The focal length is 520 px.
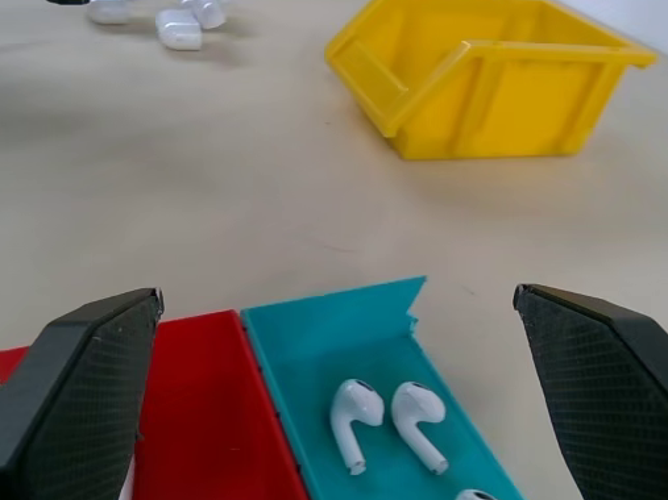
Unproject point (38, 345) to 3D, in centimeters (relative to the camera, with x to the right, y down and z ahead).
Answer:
(-4.0, 1.3, 6.9)

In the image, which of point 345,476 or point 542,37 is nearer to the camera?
point 345,476

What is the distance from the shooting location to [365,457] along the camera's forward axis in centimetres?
18.5

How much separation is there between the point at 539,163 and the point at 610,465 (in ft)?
1.109

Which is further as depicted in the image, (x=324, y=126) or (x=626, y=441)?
(x=324, y=126)

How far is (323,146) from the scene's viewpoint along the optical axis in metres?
0.342

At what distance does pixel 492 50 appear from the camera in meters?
0.298

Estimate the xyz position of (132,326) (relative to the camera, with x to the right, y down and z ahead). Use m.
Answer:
(-0.034, 0.013, 0.086)

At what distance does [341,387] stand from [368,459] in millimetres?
27

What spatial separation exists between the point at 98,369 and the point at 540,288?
0.079m

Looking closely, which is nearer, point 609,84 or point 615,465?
point 615,465

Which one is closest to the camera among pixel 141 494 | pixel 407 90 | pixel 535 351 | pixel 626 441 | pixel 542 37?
pixel 626 441

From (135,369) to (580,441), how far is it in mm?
73

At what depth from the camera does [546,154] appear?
1.254ft

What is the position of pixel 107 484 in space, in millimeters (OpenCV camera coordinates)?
(-33, 35, 73)

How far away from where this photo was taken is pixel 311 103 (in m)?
0.392

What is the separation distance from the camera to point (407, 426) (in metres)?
0.189

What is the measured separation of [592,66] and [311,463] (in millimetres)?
298

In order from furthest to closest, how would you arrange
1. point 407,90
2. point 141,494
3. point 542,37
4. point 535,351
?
point 542,37, point 407,90, point 141,494, point 535,351

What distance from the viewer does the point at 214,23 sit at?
43.7cm

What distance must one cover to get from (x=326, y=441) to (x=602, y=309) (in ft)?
0.425

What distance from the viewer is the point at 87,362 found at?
0.218 ft

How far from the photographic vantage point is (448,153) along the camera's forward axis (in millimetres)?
353
